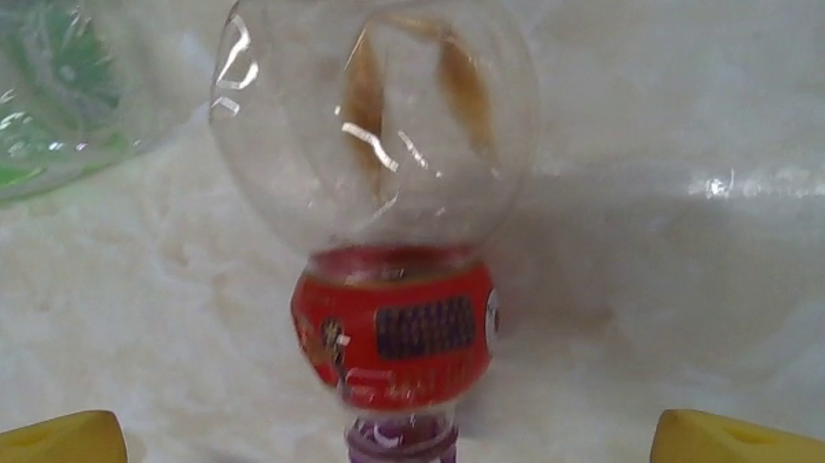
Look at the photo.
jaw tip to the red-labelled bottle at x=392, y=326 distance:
1.4 in
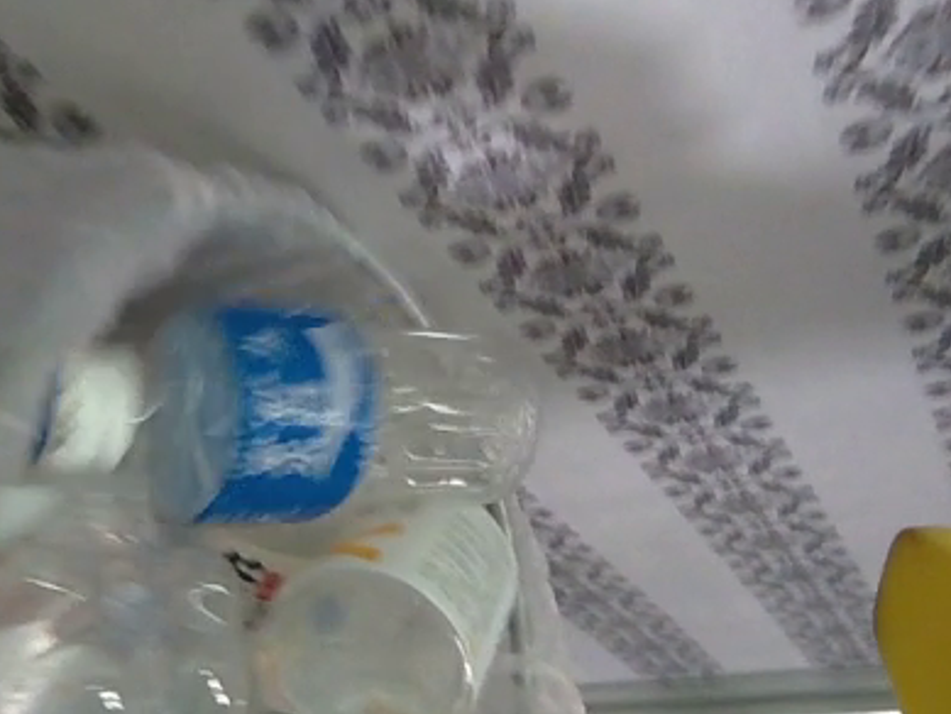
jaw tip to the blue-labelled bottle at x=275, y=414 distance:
6.7 in
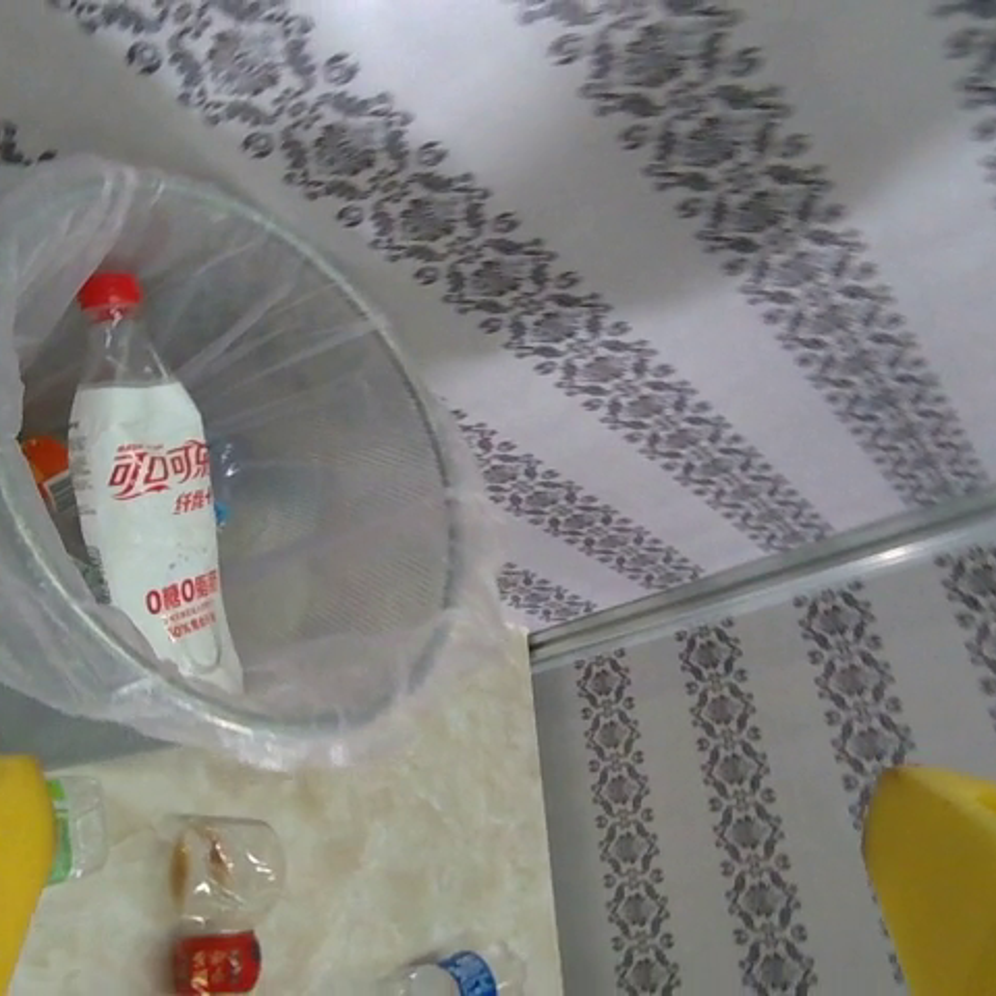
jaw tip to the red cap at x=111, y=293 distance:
14.7 in
